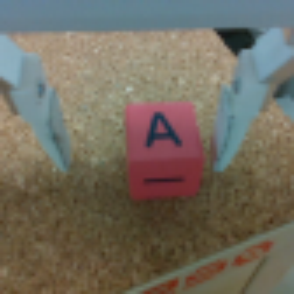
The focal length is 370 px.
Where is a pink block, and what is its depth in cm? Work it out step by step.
Pixel: (162, 152)
Edge pixels: (164, 103), (164, 194)
Size in the image = 194 - 103 = 91 px
Real size ≈ 4.3 cm
Distance = focal length × real size / size in the image = 370 × 4.3 / 91 = 17.5 cm
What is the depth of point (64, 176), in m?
0.19
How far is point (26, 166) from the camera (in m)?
0.19
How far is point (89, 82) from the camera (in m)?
0.23
